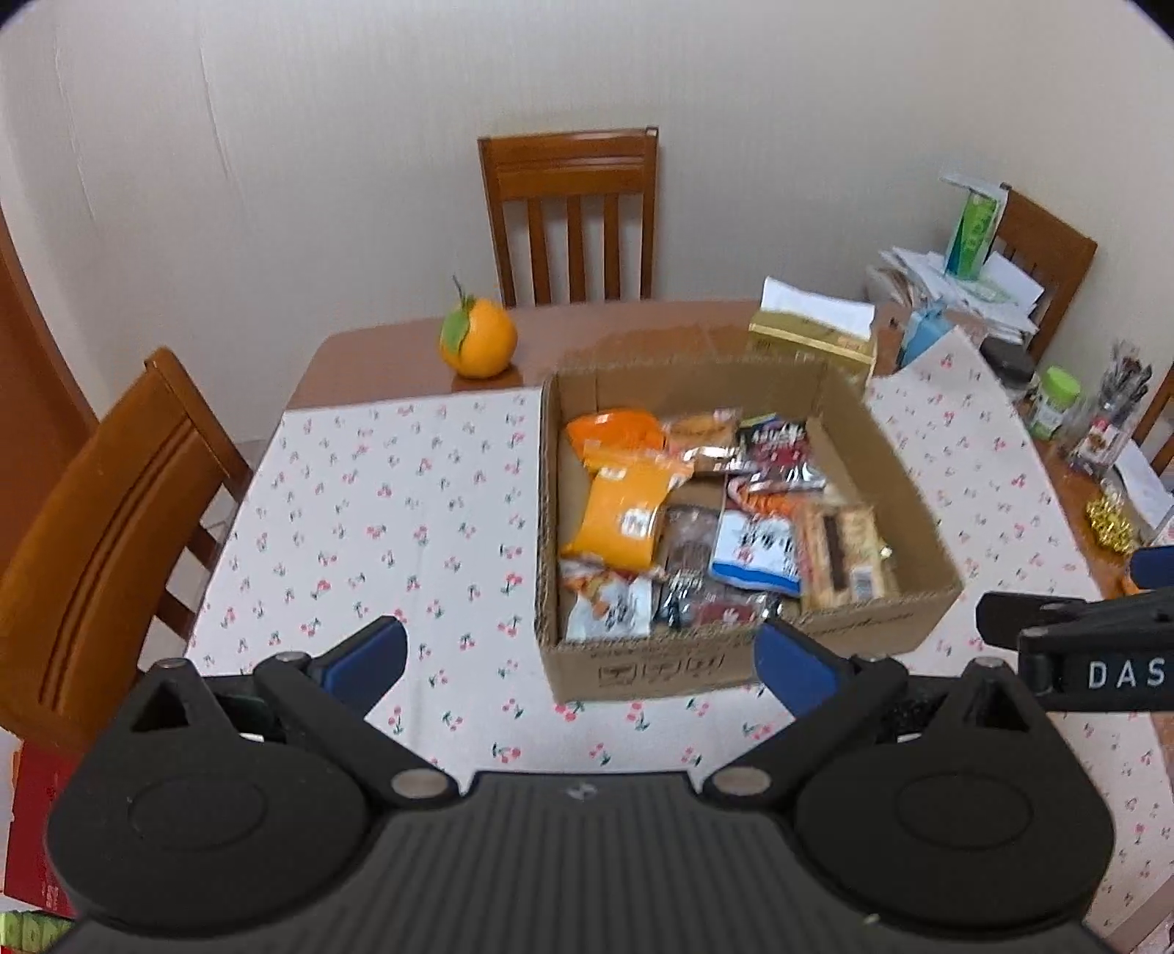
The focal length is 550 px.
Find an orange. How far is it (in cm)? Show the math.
Location: (478, 336)
Edge pixels: (442, 323), (514, 349)
Apparent span = √((514 - 442)² + (349 - 323)²) = 77 px
True span ≈ 7.8 cm
Distance from the camera = focal length × true span / apparent span = 550 × 7.8 / 77 = 55.7 cm
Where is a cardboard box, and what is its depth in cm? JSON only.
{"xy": [703, 657], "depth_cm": 27.9}
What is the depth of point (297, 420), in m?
0.528
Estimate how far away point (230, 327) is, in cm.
128.3
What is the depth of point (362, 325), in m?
1.336
